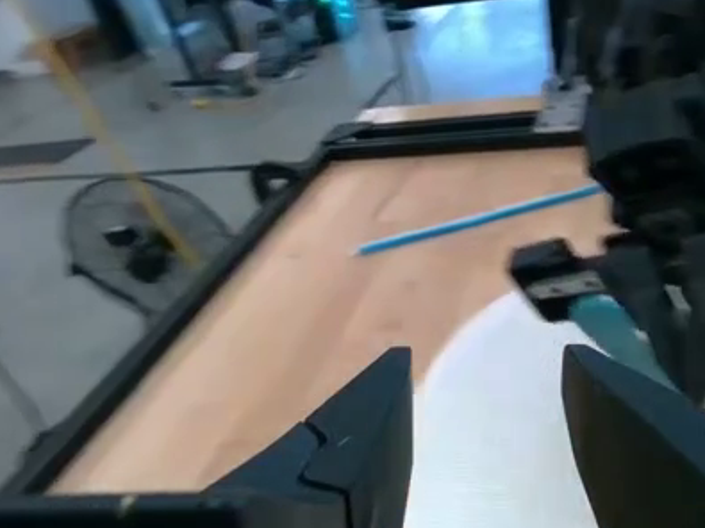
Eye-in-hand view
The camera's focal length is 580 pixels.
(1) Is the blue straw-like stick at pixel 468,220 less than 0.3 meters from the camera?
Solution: No.
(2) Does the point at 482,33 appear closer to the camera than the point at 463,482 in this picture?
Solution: No.
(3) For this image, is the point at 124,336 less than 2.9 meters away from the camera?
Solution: Yes.
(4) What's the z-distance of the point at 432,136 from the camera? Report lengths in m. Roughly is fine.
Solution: Approx. 0.7 meters.
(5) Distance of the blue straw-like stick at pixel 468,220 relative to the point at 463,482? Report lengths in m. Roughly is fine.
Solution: Approx. 0.3 meters.
